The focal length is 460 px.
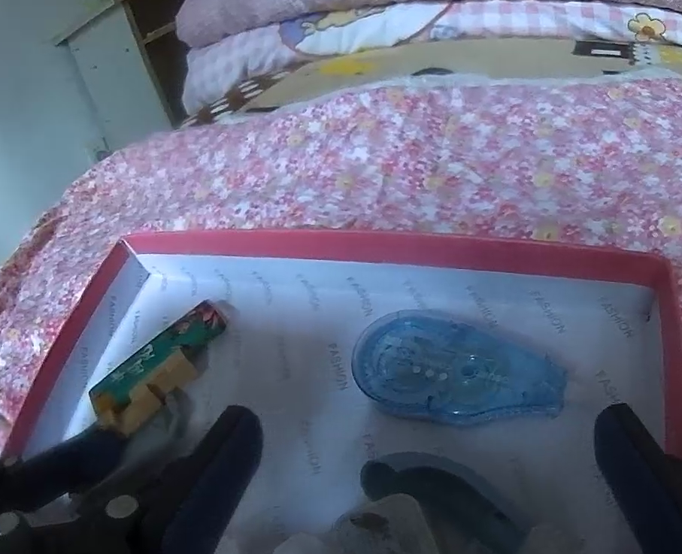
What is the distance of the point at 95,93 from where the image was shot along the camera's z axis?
131.8cm

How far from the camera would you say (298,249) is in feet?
0.678

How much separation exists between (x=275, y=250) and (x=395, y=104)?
0.611 feet

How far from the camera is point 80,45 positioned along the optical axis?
119.7 centimetres

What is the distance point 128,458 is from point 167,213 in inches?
9.30

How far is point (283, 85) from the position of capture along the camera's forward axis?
59.2cm

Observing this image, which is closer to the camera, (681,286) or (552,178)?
(681,286)

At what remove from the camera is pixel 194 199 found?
36.8cm

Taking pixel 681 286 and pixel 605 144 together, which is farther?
pixel 605 144

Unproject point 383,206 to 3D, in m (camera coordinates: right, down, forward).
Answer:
(0.025, -0.042, 0.275)

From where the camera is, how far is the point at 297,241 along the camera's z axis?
0.204 m

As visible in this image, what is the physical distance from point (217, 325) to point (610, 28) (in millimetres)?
566

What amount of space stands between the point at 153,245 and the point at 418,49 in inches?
18.44

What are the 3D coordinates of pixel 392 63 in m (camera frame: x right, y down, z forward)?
(0.056, -0.269, 0.538)

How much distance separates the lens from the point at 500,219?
0.240 meters

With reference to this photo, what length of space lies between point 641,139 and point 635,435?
0.261m

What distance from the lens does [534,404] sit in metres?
0.137

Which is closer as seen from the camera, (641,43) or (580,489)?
(580,489)

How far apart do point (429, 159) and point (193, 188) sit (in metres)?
0.203

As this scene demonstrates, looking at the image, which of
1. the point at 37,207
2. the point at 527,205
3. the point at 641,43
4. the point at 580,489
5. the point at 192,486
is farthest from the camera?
the point at 37,207

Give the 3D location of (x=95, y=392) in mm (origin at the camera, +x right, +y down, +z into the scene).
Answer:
(-119, 53, 194)

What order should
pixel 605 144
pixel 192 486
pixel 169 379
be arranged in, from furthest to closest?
pixel 605 144 > pixel 169 379 > pixel 192 486

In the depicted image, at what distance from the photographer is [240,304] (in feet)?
0.747
